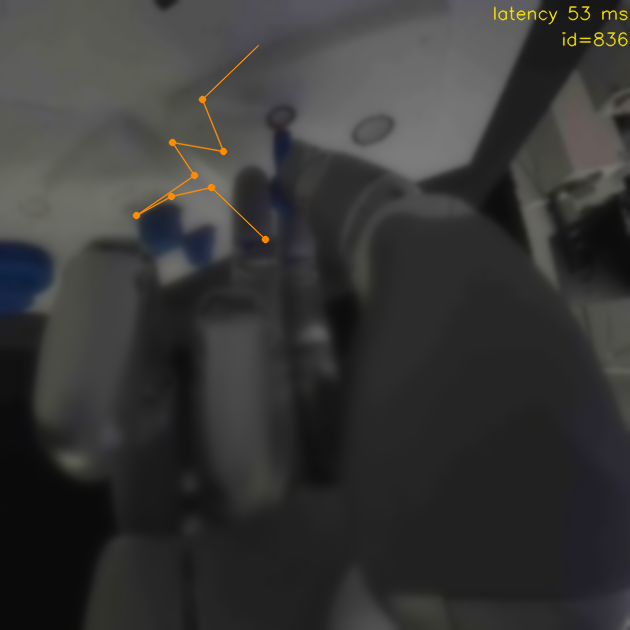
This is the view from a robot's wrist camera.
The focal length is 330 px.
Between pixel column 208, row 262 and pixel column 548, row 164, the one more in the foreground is pixel column 208, row 262.
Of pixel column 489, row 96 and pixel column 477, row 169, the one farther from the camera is pixel column 477, row 169.
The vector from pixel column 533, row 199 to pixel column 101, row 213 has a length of 1714 mm.
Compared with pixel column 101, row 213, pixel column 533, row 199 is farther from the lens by 1183 mm.
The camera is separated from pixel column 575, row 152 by 1066 mm.
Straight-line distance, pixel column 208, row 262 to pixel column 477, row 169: 243 mm.
